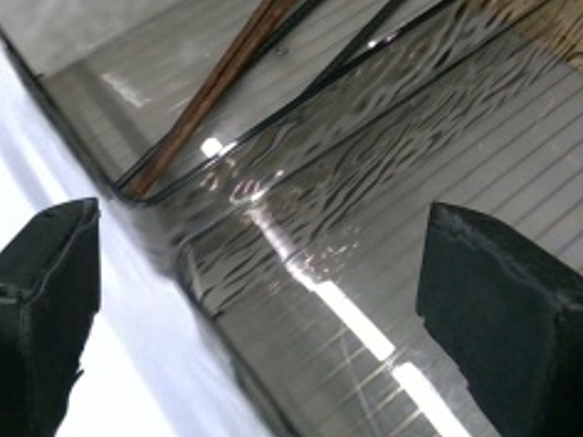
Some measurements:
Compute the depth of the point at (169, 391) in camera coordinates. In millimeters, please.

Roughly 218 millimeters.

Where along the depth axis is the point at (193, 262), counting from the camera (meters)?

Roughly 0.172 meters.

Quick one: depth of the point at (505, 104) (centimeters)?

Roughly 29.3 centimeters.

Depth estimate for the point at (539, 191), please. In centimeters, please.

Roughly 26.9 centimeters.

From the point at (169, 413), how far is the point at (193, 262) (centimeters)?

Roughly 7.9 centimeters.

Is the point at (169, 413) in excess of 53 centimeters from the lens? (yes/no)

No.

